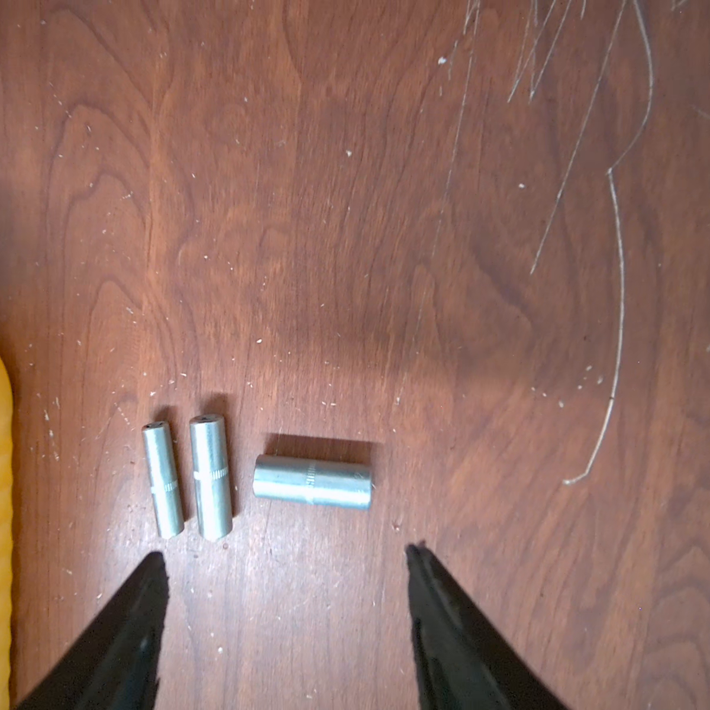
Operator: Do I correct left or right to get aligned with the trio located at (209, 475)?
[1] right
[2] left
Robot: [2]
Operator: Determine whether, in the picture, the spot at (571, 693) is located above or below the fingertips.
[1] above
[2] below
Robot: [2]
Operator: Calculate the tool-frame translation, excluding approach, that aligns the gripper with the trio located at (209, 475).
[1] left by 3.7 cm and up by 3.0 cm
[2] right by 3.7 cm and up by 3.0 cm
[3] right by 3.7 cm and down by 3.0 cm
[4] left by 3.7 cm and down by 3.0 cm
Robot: [4]
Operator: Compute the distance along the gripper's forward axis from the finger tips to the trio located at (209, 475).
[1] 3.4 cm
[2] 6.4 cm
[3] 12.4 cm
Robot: [2]
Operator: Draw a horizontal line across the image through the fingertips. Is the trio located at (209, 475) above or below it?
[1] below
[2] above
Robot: [2]
